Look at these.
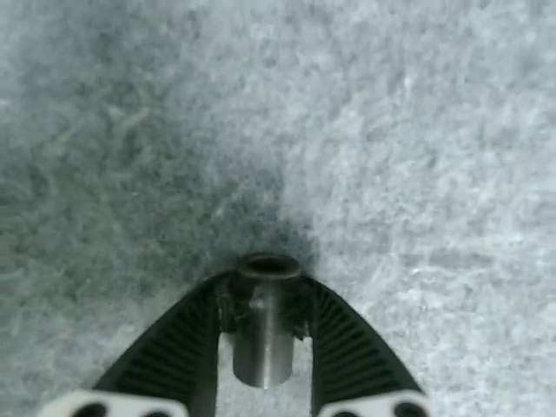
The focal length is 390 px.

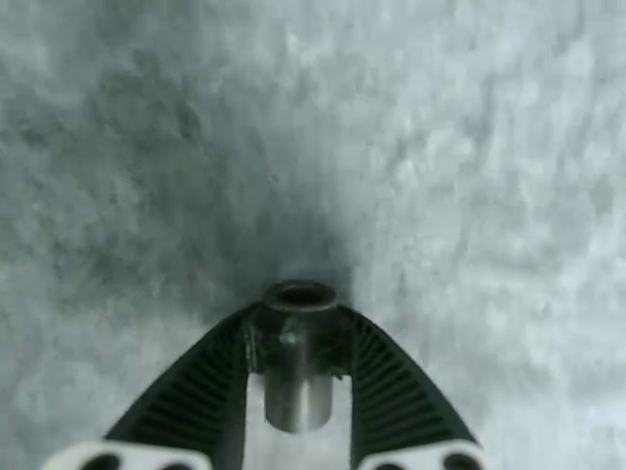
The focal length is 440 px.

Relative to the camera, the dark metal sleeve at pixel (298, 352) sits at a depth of 9.8 cm.
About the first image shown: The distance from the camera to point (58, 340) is 12.1 cm.
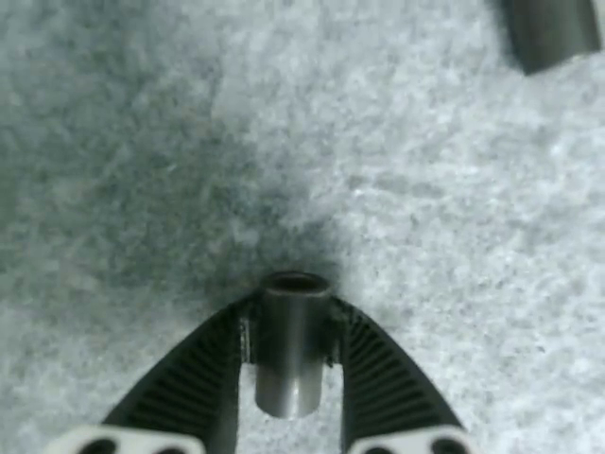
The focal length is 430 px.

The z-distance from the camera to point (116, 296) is 11.4 cm.
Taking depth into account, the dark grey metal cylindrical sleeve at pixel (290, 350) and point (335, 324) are 1.3 cm apart.
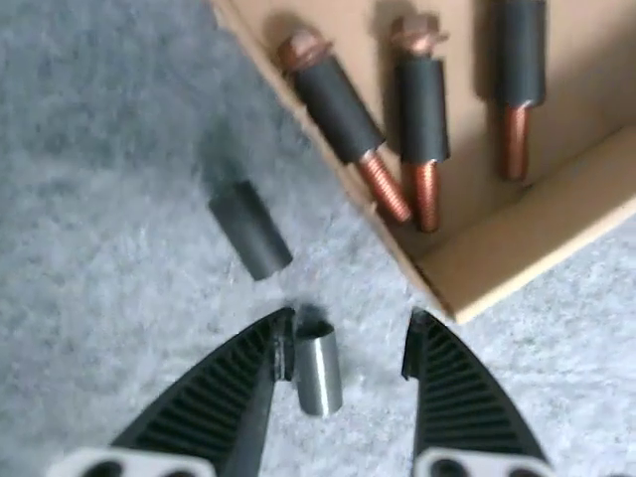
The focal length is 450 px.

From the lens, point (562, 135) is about 17.5 cm away.
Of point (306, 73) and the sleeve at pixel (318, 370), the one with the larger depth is the sleeve at pixel (318, 370).
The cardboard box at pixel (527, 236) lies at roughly 14.4 cm from the camera.
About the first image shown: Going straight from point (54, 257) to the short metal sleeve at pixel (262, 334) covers 7.0 cm.
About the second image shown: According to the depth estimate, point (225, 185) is 11.0 cm from the camera.
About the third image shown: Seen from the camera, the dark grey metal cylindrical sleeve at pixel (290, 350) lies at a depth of 10.2 cm.
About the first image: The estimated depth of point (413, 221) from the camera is 11.8 cm.
